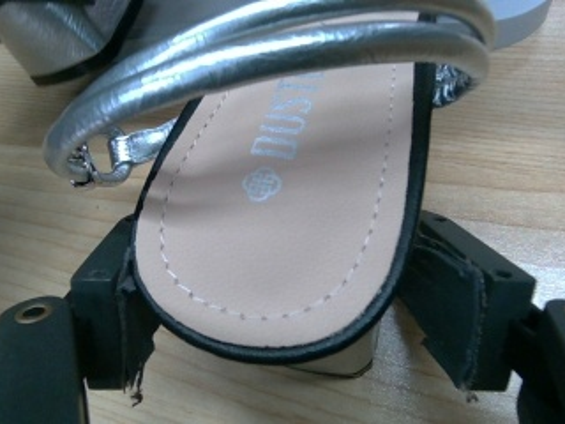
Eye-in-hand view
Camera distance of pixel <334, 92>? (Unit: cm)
7.8 centimeters
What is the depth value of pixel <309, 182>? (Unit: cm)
7.0 centimeters
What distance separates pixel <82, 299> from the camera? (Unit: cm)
6.1 centimeters
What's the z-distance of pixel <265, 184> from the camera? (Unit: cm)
7.2 centimeters
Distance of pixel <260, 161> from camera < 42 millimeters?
no
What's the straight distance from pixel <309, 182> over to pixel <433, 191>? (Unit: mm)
67 millimeters
